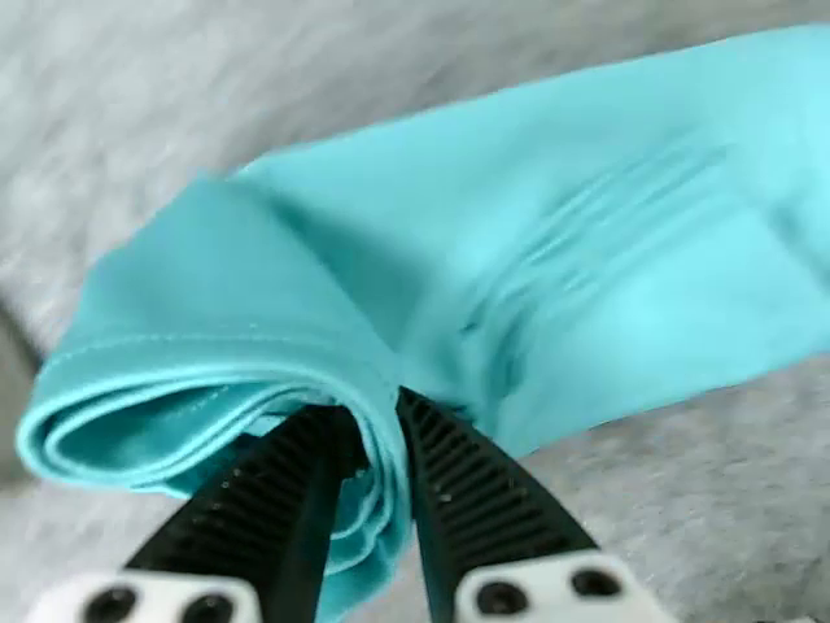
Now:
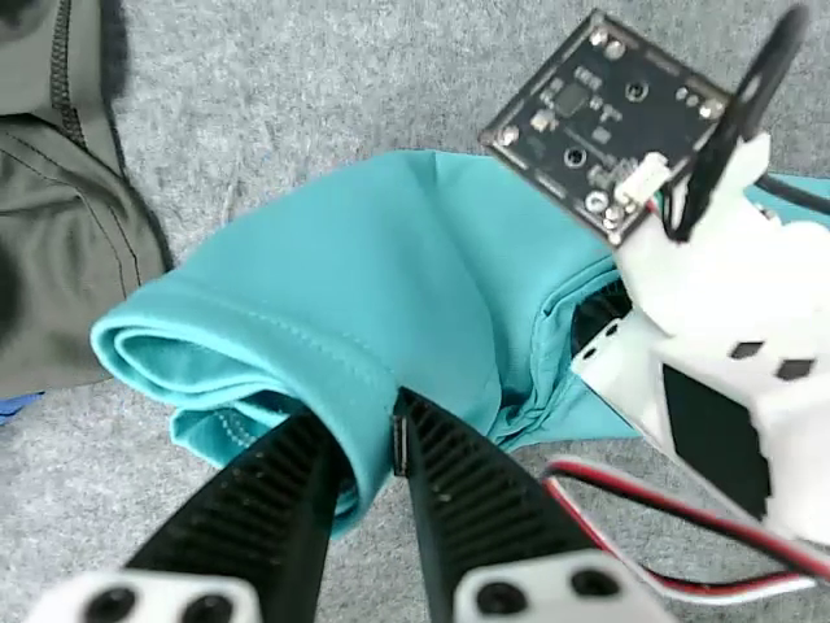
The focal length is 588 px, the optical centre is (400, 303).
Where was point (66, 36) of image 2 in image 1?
out of view
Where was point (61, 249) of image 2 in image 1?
out of view
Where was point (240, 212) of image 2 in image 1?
[86, 269]
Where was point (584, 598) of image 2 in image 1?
on the gripper
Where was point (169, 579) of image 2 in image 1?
on the gripper
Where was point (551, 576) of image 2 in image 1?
on the gripper
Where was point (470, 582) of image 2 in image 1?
on the gripper
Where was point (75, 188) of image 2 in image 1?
out of view
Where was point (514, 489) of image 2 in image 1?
on the gripper
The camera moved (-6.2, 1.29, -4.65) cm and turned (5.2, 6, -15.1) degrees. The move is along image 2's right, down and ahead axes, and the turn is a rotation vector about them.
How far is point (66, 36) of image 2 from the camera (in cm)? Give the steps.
Same point in image 1: out of view, so can't triangulate
Depth by eye ≈ 22.8 cm
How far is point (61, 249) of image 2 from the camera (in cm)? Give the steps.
Same point in image 1: out of view, so can't triangulate
Depth by eye ≈ 23.7 cm
